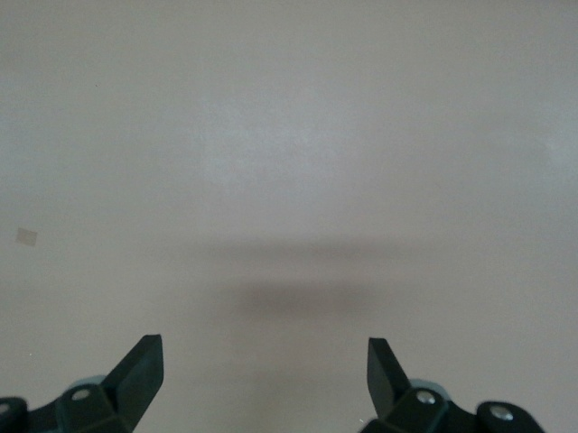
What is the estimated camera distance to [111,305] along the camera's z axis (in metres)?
0.562

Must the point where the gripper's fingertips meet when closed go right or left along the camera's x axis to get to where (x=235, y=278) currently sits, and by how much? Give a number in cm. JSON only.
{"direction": "left", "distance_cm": 8.0}

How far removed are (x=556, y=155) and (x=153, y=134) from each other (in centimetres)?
64.6

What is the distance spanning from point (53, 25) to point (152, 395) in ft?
1.995

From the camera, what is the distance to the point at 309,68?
0.539 metres

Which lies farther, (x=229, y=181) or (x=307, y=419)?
(x=307, y=419)

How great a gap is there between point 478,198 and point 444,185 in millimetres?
60

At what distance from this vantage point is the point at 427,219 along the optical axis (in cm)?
56.6

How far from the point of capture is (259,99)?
0.541 m

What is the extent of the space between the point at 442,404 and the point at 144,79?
575mm

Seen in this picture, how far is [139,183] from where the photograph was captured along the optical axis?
54.6 cm

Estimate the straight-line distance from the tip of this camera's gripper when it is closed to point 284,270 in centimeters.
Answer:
40.3

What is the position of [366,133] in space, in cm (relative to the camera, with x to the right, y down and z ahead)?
(11.8, -13.4, 55.0)

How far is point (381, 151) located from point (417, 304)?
260 mm

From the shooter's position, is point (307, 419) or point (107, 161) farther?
point (307, 419)

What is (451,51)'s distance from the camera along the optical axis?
543 mm

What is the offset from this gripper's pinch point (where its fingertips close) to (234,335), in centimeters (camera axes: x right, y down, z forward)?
(-8.3, 13.3, 41.0)

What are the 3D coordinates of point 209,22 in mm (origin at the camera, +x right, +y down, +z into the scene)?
(-124, -299, 528)

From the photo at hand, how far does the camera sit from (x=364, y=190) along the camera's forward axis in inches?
21.99

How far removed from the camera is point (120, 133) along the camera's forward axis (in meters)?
0.539

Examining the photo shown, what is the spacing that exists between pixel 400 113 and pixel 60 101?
52.7cm

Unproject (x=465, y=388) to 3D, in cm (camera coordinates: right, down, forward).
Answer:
(29.9, 29.3, 59.4)

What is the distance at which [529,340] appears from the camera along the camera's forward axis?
0.590m

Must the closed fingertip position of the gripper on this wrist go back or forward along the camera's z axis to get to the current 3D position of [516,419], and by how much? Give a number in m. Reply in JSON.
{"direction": "back", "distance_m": 0.072}
